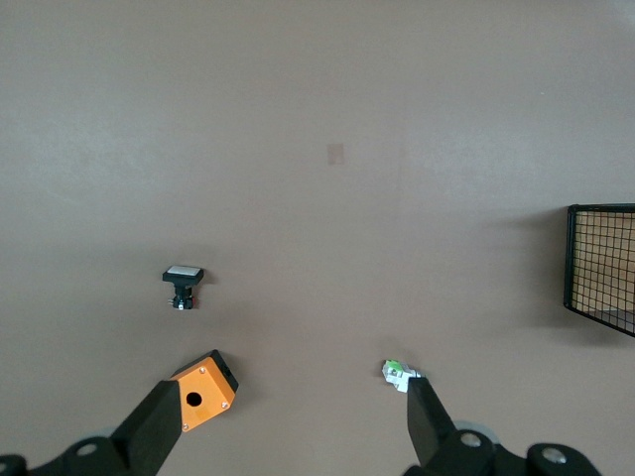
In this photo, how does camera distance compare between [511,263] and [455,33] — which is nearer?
[455,33]

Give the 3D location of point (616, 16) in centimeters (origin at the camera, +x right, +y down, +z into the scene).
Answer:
(41.5, -31.7, 53.8)

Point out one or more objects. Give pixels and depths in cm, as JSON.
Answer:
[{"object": "white green-capped button", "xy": [399, 374], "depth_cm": 55.3}]

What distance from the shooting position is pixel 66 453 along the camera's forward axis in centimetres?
10.3

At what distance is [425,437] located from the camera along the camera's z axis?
12.4 centimetres

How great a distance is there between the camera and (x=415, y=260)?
0.574 meters

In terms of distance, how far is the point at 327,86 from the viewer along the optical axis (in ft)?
1.790

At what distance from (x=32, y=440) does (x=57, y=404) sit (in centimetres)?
7.3

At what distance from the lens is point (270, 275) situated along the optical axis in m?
0.575

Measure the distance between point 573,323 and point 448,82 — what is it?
411 millimetres

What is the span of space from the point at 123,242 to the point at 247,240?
185 millimetres

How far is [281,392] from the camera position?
1.953ft

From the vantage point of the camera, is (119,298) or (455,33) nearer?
(455,33)

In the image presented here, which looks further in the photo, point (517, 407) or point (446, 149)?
point (517, 407)

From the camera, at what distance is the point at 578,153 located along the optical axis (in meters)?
0.558

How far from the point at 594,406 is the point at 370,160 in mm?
524

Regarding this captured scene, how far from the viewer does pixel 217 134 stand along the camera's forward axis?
21.73 inches

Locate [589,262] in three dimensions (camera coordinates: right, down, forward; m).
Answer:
(0.386, 0.029, 0.547)
